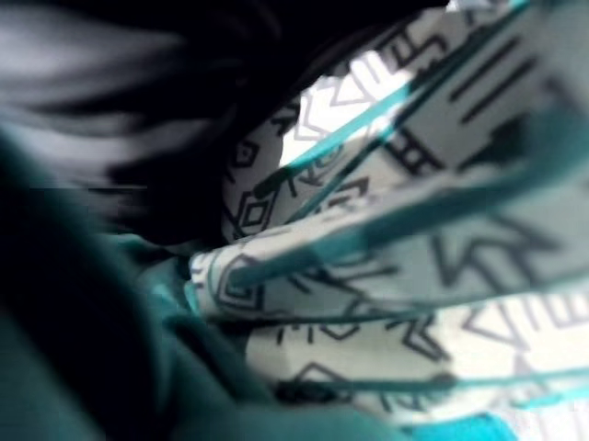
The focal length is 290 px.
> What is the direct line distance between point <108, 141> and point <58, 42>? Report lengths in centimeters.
It's about 6.4 cm.
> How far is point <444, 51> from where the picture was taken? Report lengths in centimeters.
It's 9.5 cm away.
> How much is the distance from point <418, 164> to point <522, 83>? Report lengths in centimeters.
approx 4.0 cm
